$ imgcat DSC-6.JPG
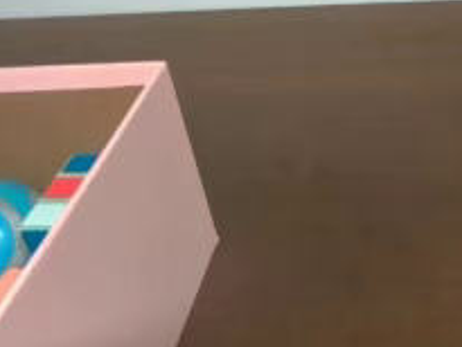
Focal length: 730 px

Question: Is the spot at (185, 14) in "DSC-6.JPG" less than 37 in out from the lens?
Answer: yes

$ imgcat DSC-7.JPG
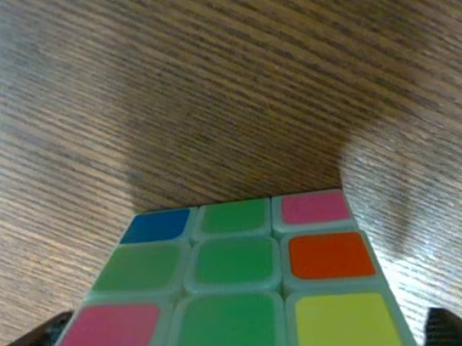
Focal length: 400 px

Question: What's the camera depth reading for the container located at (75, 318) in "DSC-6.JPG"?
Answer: 10.3 in

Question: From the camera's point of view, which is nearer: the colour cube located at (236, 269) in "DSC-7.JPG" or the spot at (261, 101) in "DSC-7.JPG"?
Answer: the colour cube located at (236, 269) in "DSC-7.JPG"

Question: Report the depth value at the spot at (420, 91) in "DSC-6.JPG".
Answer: 18.7 in

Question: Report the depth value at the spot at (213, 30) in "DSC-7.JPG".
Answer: 3.6 in

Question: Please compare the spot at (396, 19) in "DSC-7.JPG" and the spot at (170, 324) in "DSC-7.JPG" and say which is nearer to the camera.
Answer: the spot at (170, 324) in "DSC-7.JPG"

